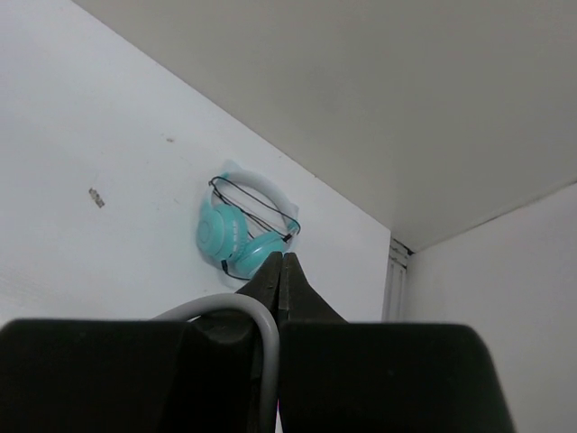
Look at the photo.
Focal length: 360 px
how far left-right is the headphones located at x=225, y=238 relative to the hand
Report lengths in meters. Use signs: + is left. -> 0.098
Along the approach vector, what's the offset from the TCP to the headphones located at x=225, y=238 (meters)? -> 0.221
